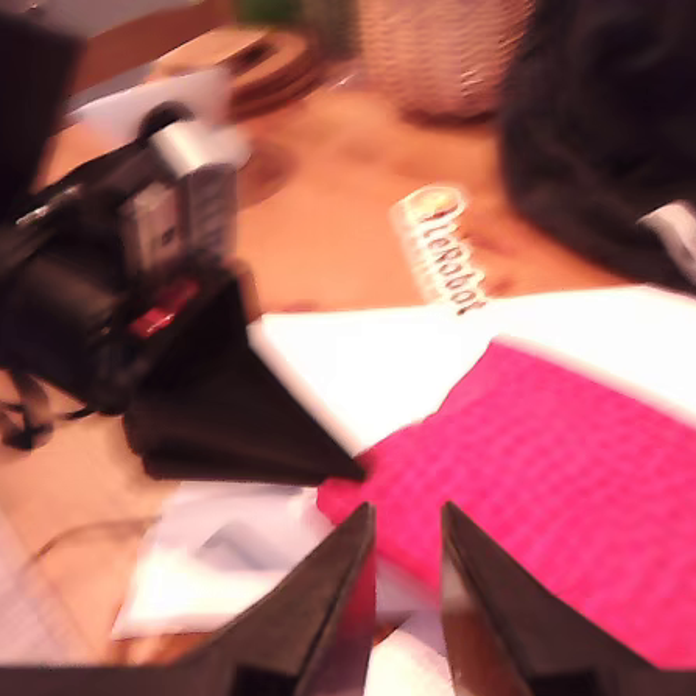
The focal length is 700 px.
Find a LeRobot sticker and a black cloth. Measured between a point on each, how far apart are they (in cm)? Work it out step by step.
LeRobot sticker: pixel (425, 217), depth ≈ 52.1 cm
Black cloth: pixel (640, 101), depth ≈ 47.6 cm
Difference in the image plane ≈ 15.7 cm
Depth difference = 52.1 − 47.6 = 4.5 cm
Distance = √(difference in the image plane² + depth difference²) = √(15.7² + 4.5²) = 16.3 cm
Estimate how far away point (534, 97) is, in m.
0.493
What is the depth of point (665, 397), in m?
0.346
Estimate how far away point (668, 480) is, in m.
0.267
